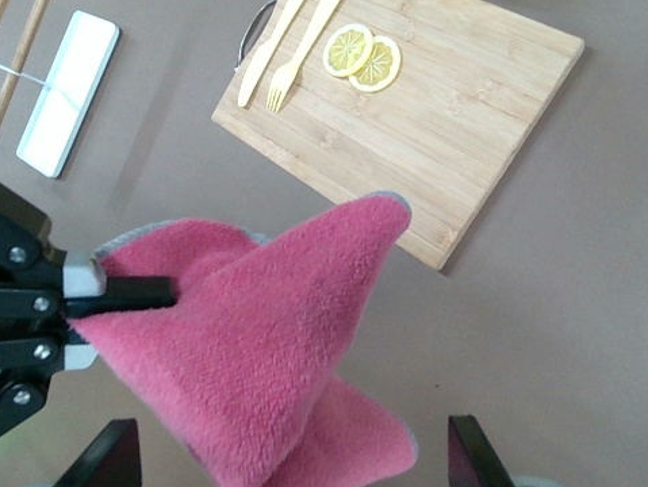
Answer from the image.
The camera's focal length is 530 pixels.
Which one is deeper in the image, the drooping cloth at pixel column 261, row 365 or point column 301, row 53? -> Point column 301, row 53.
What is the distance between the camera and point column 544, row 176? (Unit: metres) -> 0.457 m.
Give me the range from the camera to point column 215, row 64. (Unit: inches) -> 25.7 in.
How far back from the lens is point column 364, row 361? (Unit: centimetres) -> 51.3 cm.
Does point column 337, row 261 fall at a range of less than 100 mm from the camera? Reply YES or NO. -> NO.
